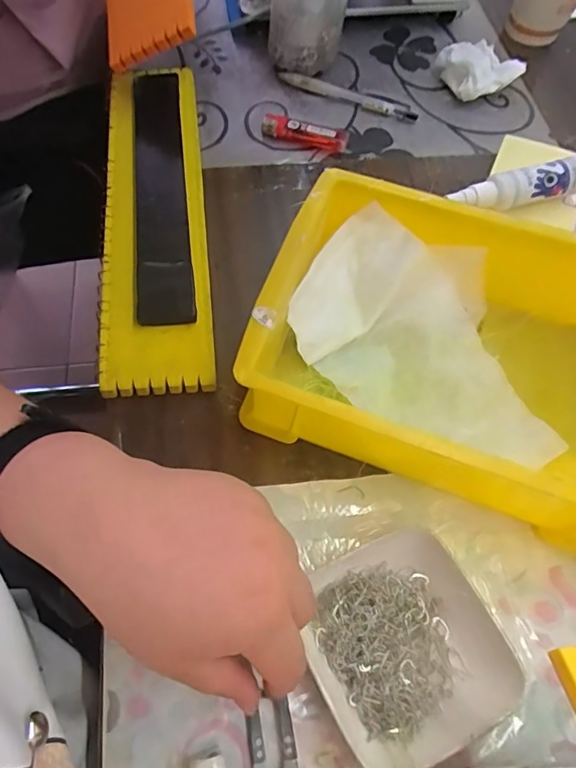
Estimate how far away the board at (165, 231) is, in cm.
41.7
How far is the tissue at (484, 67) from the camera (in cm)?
48.3
